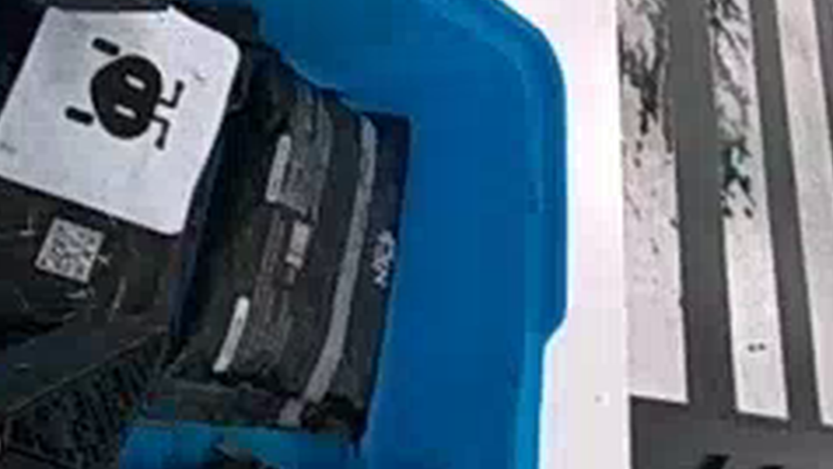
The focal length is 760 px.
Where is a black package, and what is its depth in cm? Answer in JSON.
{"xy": [274, 362], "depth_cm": 26.0}
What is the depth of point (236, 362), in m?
0.251
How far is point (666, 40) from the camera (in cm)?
239.7
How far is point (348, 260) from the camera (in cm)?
28.5
